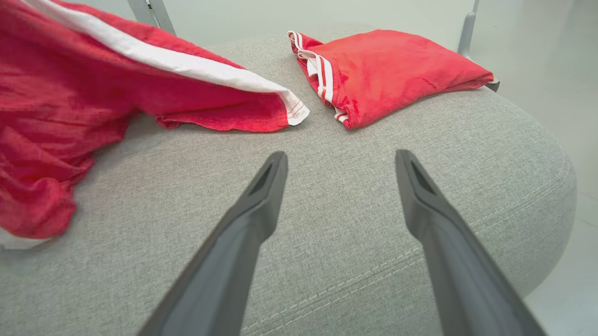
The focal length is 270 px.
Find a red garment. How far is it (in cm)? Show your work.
Location: (378, 68)
Edge pixels: (308, 80), (493, 76)
Size in pixels = sqrt((493 - 308)^2 + (80 - 76)^2) = 185 px
True size ≈ 22.9 cm
Distance = focal length * true size / size in pixels = 270 * 22.9 / 185 = 33.4 cm
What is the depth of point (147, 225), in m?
0.199
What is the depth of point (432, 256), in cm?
7.5
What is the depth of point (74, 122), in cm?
21.6
